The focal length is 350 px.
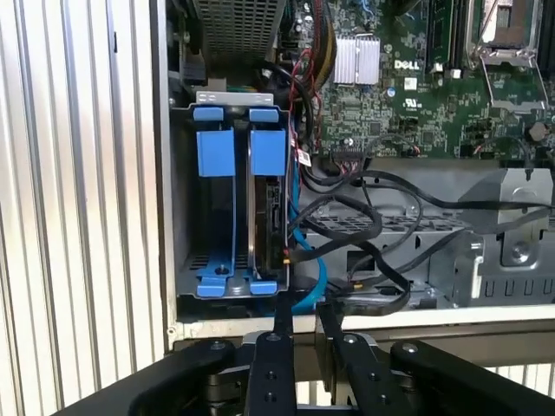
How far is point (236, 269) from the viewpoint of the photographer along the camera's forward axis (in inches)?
9.74

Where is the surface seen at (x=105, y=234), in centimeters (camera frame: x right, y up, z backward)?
(-17.5, -2.2, -34.7)

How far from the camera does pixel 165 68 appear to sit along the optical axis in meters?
0.179

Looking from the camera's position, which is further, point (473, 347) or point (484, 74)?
point (484, 74)

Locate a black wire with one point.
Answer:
[375, 229]

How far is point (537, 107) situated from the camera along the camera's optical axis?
1.114 feet

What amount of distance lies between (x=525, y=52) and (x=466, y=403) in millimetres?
418

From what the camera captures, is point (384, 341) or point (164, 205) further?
point (384, 341)

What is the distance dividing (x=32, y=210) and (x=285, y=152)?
27.9cm

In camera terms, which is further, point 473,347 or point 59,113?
point 59,113

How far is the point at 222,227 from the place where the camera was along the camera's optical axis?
1.172ft

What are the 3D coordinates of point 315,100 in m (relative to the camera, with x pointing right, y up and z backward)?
(0.037, 0.110, -0.336)

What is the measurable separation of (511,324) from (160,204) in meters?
0.240

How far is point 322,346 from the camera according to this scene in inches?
4.70

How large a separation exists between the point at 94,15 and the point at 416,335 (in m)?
0.394

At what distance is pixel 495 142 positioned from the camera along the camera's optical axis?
1.229 feet

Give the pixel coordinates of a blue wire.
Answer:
(322, 276)

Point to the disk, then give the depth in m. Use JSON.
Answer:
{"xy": [266, 212], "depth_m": 0.214}

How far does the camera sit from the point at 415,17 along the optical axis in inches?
13.55

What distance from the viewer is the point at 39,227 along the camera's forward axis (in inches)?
13.28
